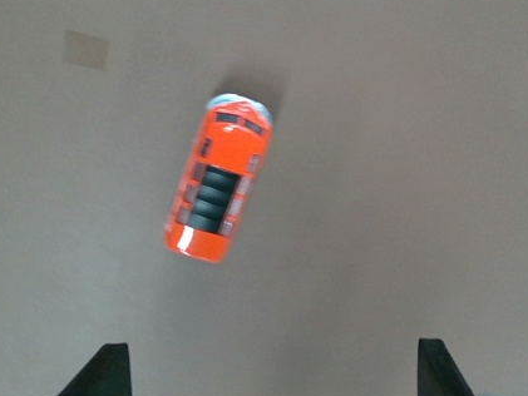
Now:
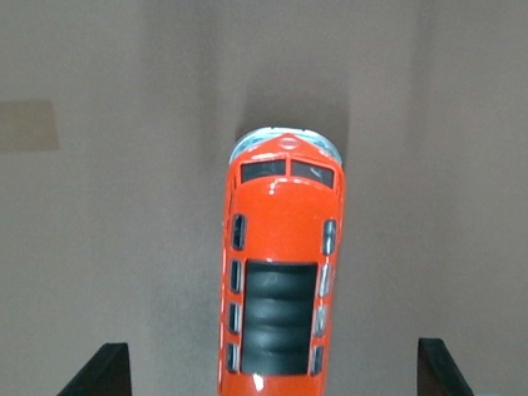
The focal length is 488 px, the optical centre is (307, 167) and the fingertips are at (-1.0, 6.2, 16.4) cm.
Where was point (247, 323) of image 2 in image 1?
[196, 198]
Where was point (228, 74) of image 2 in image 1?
[220, 56]
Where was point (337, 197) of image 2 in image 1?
[264, 143]
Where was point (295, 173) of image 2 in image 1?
[243, 125]
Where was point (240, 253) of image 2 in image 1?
[203, 159]
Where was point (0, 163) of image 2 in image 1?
[64, 68]
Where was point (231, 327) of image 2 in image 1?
[185, 198]
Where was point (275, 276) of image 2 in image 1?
[218, 176]
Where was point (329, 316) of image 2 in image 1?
[242, 206]
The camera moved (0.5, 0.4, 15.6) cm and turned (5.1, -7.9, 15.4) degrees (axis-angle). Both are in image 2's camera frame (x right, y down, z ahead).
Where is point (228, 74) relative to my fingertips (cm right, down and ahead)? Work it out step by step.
In image 1: (220, 56)
Lens distortion: small
Without the rotation = (220, 56) rotated by (-5.1, 7.9, -15.4) degrees = (268, 119)
Parallax in y = 119 - 74 = 45 px
Pixels from centre = 119 - 167 = -48 px
Depth = (focal length * move down - pixels from centre * move ahead) / parallax = (488 * 0.4 - (-48) * 15.6) / 45 = (195.2 - (-748.8)) / 45 = 944 / 45 = 21.0 cm
Right of the camera = (x - centre x) * depth / focal length = (228 - 307) * 21.0 / 488 = -3.4 cm
Down from the camera = (y - centre y) * depth / focal length = (74 - 167) * 21.0 / 488 = -4.0 cm
Offset = (right, down, depth) - fingertips = (-3.4, -4.0, 21.0) - (-1.0, 6.2, 16.4) = (-2.4, -10.2, 4.6) cm
Would the fingertips close on that exact spot? no
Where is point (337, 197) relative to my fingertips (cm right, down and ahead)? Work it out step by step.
In image 1: (264, 143)
Lens distortion: small
Without the rotation = (264, 143) rotated by (-5.1, 7.9, -15.4) degrees = (332, 189)
Parallax in y = 189 - 197 = -8 px, too small to triangulate
Estimated depth ~ 18.9 cm
Right of the camera = (x - centre x) * depth / focal length = (337 - 307) * 18.9 / 488 = 1.2 cm
Down from the camera = (y - centre y) * depth / focal length = (197 - 167) * 18.9 / 488 = 1.2 cm
Offset = (right, down, depth) - fingertips = (1.2, 1.2, 18.9) - (-1.0, 6.2, 16.4) = (2.2, -5.0, 2.5) cm
Would the fingertips close on that exact spot? no
